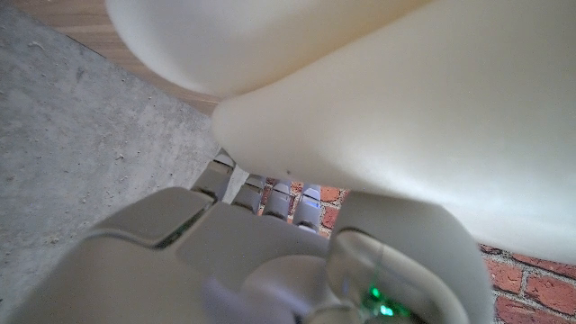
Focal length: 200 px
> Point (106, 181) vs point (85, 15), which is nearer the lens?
point (85, 15)
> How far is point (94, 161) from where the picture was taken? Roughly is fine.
33 centimetres
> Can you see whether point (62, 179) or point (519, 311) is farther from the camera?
point (519, 311)
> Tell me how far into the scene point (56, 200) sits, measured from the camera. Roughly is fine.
30 centimetres
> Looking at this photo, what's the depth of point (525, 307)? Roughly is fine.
45 centimetres
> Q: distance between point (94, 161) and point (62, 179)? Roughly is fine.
4 centimetres
